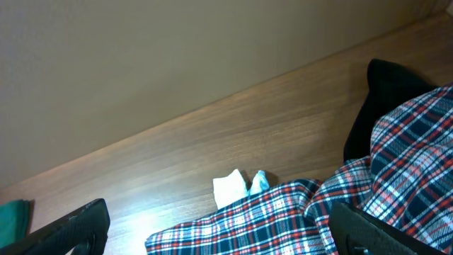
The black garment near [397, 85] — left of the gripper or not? no
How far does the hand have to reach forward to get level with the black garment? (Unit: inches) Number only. 12.7
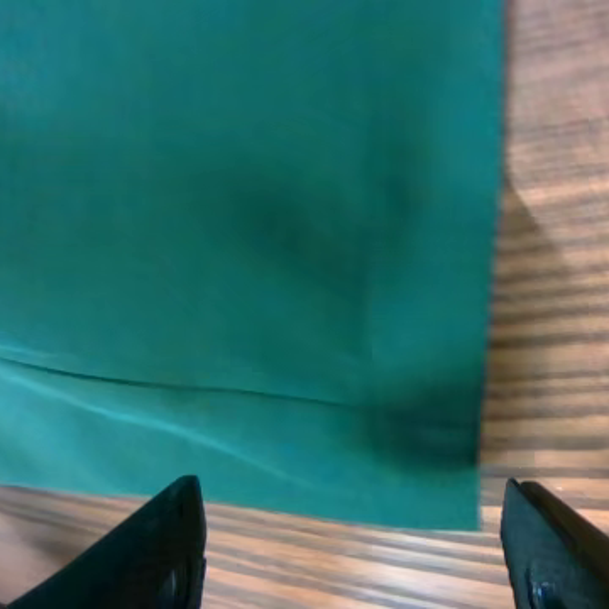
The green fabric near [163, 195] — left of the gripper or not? yes
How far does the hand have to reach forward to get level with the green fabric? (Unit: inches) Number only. 1.9
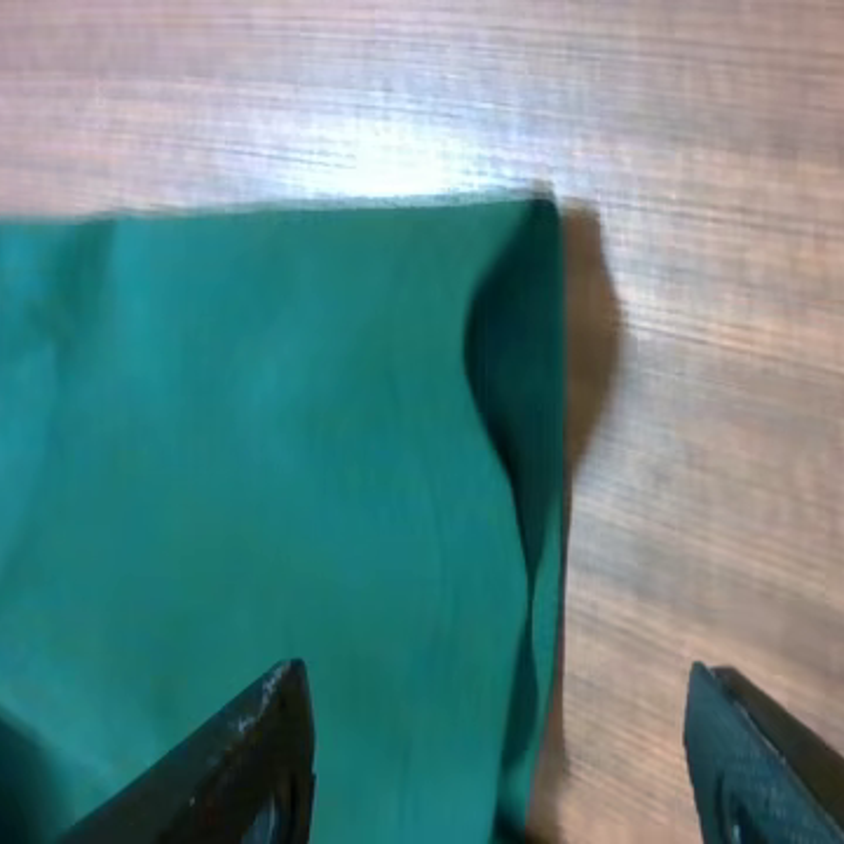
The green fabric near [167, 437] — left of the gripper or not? yes
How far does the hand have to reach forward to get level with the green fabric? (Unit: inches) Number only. 4.9
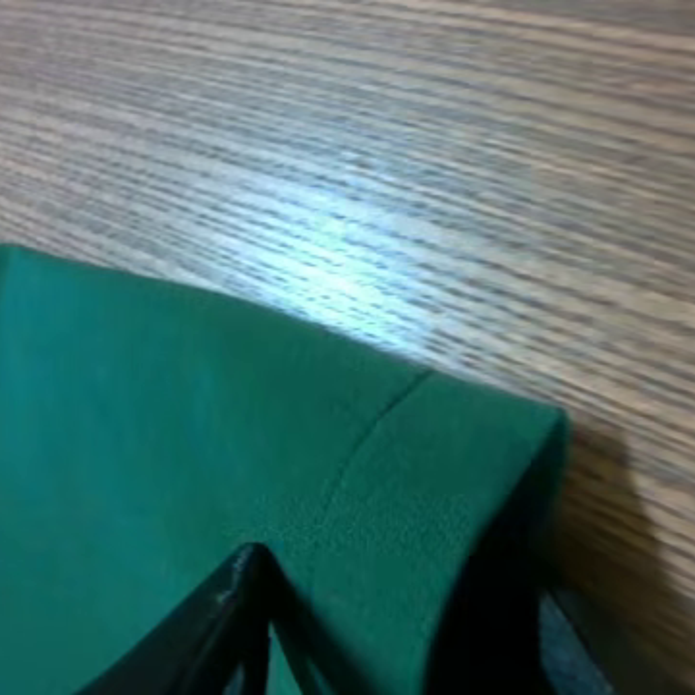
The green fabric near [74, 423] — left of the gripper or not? yes
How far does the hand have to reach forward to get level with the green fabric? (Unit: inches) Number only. 2.0
